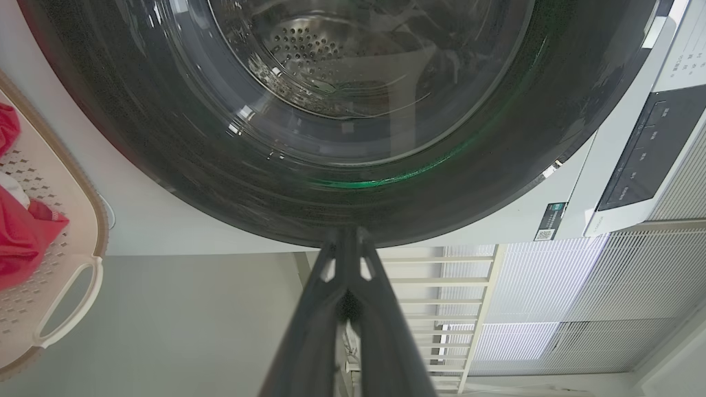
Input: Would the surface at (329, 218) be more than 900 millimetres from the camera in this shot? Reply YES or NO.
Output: NO
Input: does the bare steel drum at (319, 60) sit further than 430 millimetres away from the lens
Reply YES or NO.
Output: NO
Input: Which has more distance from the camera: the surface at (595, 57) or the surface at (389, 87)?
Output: the surface at (389, 87)
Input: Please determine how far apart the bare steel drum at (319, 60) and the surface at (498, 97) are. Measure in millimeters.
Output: approximately 175 millimetres
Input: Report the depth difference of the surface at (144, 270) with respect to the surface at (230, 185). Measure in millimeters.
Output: approximately 331 millimetres
